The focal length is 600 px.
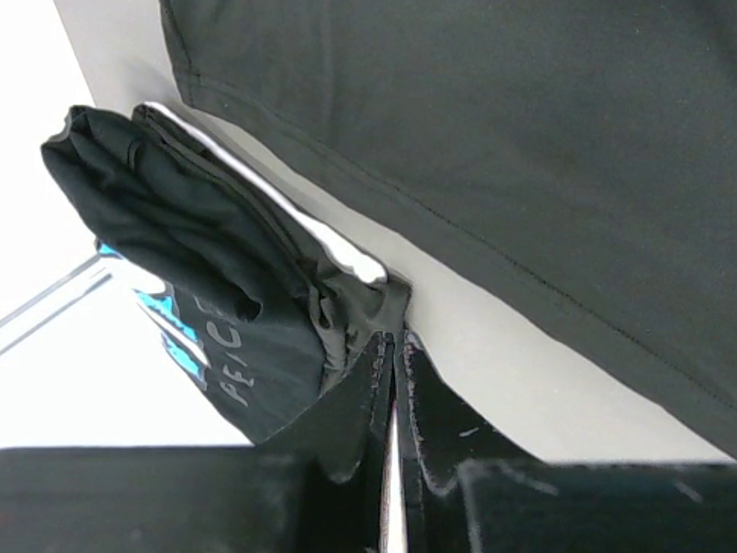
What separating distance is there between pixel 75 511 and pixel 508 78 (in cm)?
18.6

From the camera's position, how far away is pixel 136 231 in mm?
313

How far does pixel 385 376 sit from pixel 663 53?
4.51 inches

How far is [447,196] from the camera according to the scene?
248 millimetres

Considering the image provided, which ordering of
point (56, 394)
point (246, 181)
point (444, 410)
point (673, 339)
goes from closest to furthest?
1. point (444, 410)
2. point (673, 339)
3. point (246, 181)
4. point (56, 394)

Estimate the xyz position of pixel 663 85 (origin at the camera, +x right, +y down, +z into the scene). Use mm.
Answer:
(80, -52, 157)

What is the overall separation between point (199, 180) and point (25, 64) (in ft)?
0.641

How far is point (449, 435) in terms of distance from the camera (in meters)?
0.083

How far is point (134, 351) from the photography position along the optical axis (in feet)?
1.758

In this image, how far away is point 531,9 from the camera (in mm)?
170

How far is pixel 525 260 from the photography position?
0.240 meters

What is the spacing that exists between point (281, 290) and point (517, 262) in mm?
121

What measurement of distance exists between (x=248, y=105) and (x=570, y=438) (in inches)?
9.36

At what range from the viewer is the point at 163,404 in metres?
0.512

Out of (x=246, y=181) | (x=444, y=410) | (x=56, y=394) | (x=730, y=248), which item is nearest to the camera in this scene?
(x=444, y=410)

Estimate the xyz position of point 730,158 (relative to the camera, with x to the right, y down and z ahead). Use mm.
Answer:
(99, -32, 157)

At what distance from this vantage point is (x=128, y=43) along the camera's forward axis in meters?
0.365

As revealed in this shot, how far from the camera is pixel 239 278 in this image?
0.297 m

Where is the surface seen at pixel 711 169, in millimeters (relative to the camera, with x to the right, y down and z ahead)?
(97, -30, 163)

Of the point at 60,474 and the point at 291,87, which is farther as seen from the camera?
the point at 291,87

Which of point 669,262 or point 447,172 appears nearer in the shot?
point 669,262

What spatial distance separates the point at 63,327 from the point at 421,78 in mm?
456

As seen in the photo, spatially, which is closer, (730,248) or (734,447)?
(730,248)
